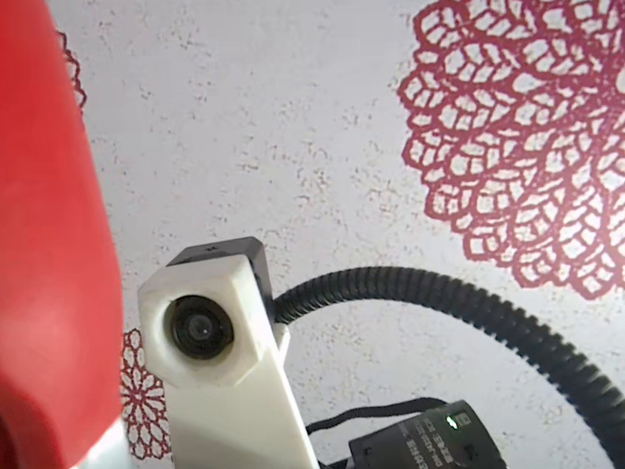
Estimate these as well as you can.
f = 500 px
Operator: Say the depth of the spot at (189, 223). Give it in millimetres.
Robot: Approximately 554mm.
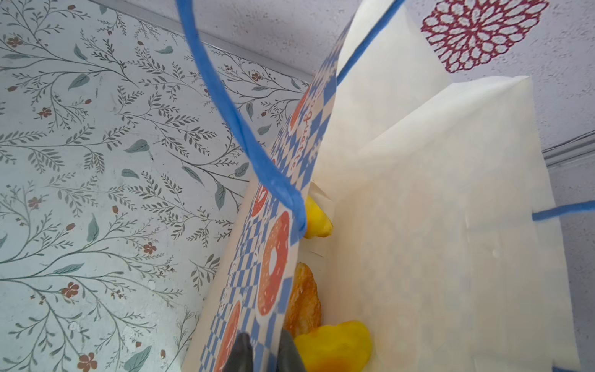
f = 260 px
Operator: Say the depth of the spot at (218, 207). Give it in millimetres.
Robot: Approximately 358mm.
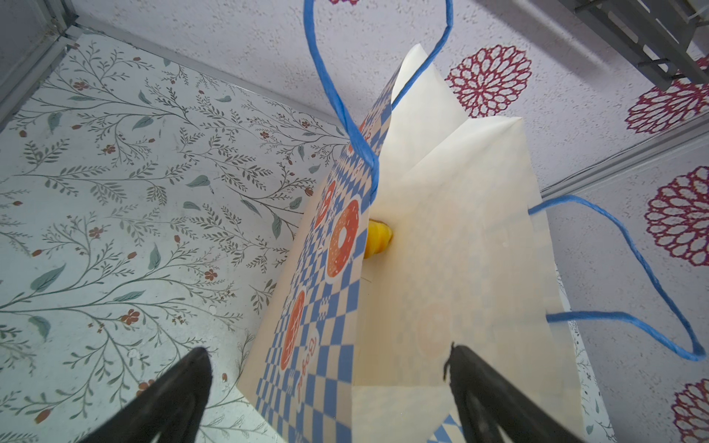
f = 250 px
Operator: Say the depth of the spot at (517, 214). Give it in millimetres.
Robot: Approximately 199mm.
